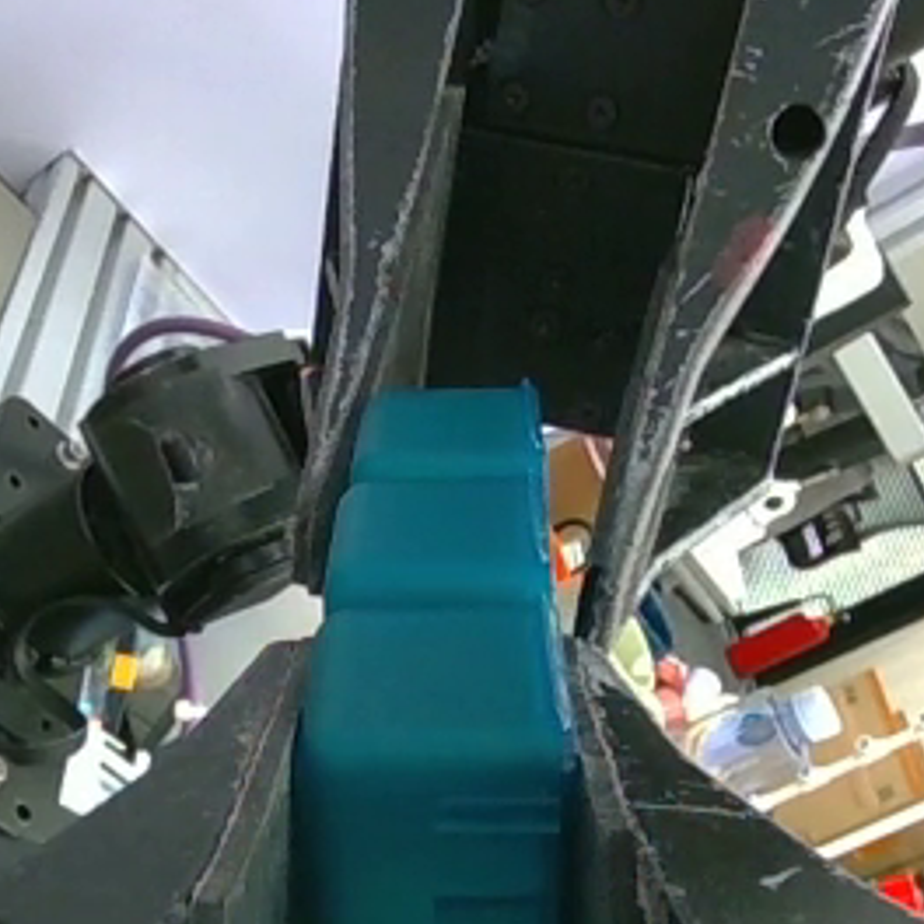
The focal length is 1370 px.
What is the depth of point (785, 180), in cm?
19.4
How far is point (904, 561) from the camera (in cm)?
455.2
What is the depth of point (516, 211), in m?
0.235
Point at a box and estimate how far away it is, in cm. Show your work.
Pixel: (428, 708)
Edges: (302, 736), (572, 736)
Span in pixels = 572 − 302 = 270 px
Physical span ≈ 2.2 cm
Distance = focal length × physical span / span in pixels = 1370 × 2.2 / 270 = 11.2 cm
